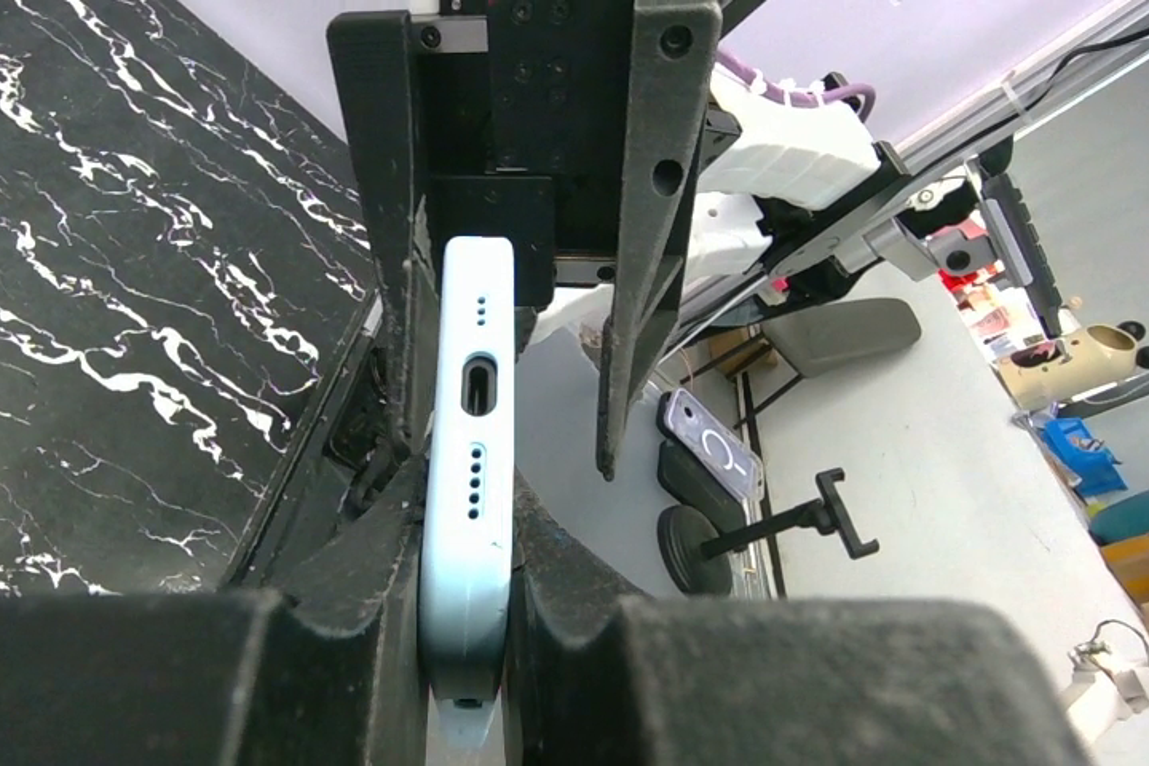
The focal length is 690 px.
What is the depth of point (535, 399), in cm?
69.2
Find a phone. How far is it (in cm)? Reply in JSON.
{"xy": [466, 522], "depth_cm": 9.0}
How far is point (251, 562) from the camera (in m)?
0.41
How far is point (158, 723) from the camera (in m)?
0.03
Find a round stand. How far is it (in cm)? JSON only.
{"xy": [701, 575], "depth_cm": 72.0}
